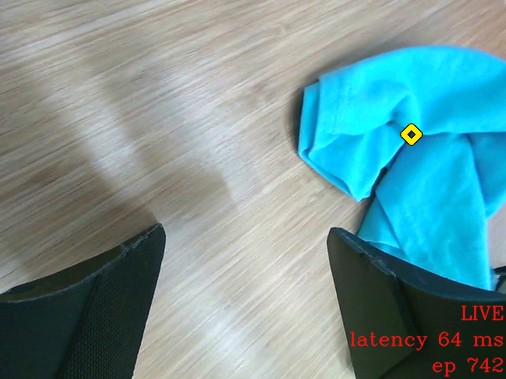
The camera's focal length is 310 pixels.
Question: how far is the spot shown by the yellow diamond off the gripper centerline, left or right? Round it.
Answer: Should be 5 inches to the right.

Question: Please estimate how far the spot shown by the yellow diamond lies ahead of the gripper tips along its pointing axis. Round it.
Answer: Around 4 inches forward.

